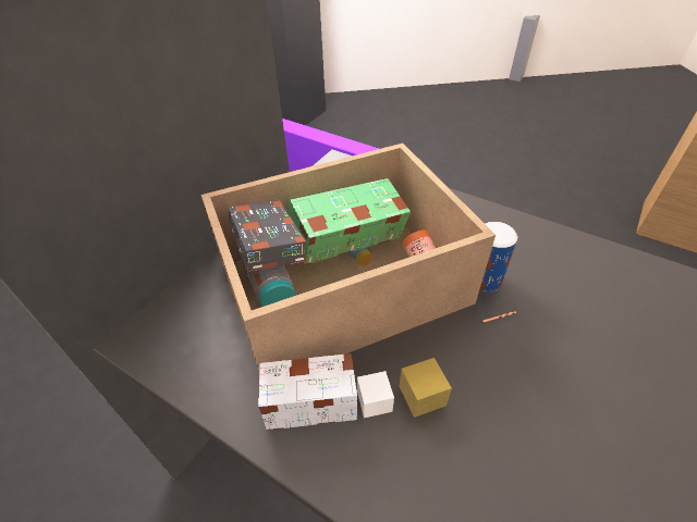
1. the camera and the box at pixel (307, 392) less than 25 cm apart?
no
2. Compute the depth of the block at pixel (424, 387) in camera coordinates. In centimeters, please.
about 63.4 cm
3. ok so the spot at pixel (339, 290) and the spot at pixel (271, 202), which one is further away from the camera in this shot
the spot at pixel (271, 202)
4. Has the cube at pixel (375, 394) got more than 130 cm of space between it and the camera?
no
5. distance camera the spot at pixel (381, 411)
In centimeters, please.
about 65.8 cm
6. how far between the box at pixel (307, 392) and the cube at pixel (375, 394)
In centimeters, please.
about 10.0 cm
